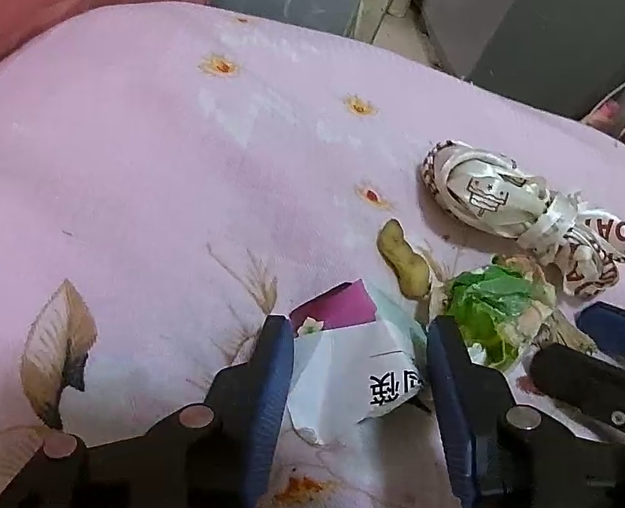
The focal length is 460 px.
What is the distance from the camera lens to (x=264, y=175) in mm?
147

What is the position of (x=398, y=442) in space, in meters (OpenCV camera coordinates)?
(0.021, 0.049, 0.110)

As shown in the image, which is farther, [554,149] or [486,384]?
[554,149]

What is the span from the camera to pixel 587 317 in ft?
0.51

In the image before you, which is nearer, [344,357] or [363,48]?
[344,357]

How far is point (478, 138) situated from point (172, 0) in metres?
0.32

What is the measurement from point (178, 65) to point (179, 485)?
146 mm

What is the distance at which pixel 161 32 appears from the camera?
0.17m

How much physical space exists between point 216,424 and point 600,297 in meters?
0.17

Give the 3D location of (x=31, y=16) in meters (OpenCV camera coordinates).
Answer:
(-0.136, -0.106, 0.167)

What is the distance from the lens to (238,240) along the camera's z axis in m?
0.13

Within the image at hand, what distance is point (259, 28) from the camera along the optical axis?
0.20 m

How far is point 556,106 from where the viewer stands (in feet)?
3.60

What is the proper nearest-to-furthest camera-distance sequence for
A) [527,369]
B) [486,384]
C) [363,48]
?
[486,384], [527,369], [363,48]

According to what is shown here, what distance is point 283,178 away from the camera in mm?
150

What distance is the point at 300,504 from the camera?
0.10 m

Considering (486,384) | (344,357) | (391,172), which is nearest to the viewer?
(486,384)

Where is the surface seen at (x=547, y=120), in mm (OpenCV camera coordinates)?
(143, -80, 247)

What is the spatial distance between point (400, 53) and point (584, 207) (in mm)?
1223

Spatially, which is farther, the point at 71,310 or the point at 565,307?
the point at 565,307

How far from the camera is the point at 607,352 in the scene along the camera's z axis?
0.15 meters

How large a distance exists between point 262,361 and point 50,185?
3.19 inches

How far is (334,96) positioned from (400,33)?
4.329ft
